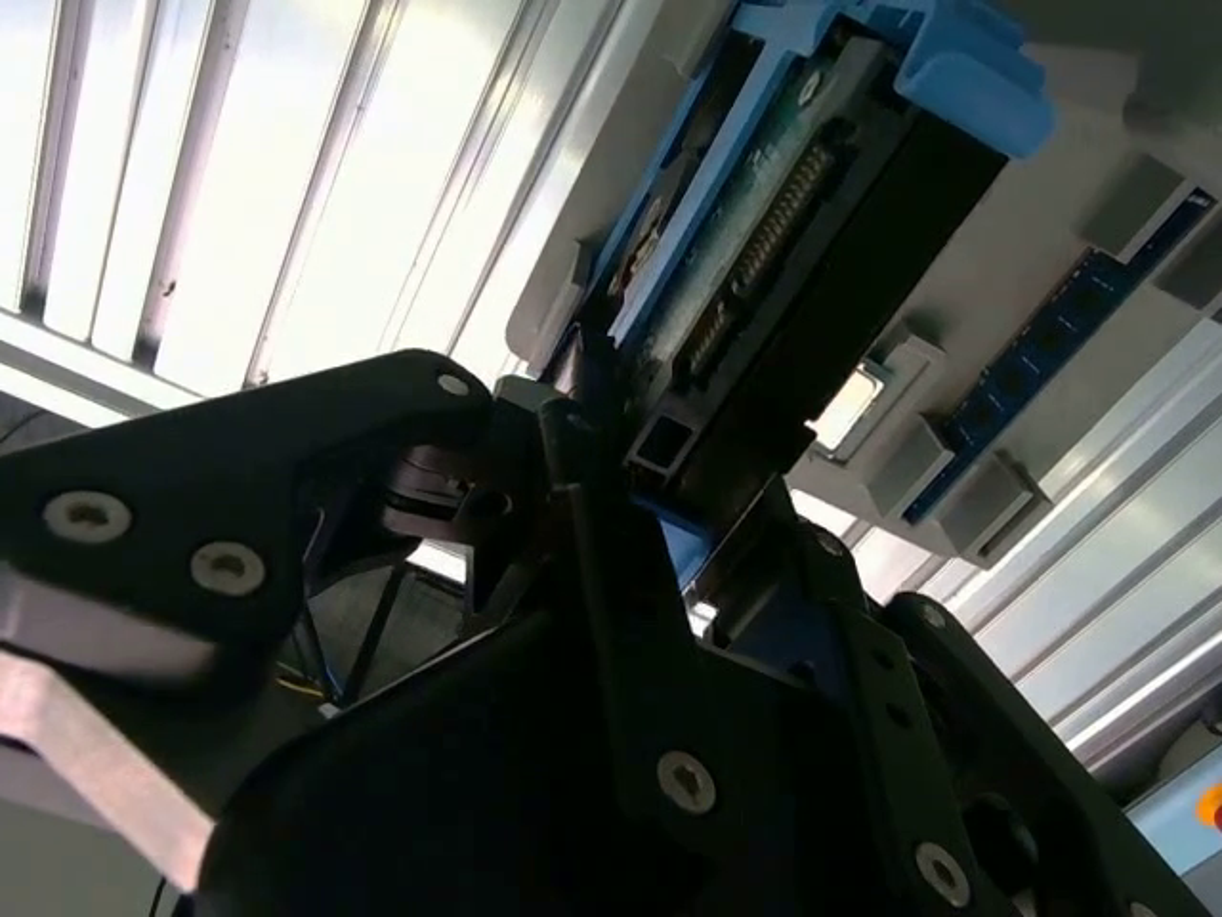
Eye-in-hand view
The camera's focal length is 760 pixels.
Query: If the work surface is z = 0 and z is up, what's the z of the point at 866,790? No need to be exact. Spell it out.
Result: Eight inches.
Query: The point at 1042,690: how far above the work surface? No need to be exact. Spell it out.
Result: Zero inches.
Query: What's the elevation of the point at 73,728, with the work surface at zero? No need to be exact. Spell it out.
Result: Eight inches.
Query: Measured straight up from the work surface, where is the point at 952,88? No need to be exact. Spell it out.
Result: Six inches.
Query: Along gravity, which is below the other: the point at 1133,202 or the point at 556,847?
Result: The point at 1133,202.
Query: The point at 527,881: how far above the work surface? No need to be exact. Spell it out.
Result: Nine inches.
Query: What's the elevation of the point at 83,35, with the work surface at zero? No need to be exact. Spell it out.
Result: Zero inches.
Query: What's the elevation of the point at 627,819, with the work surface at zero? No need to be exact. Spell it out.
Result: Nine inches.
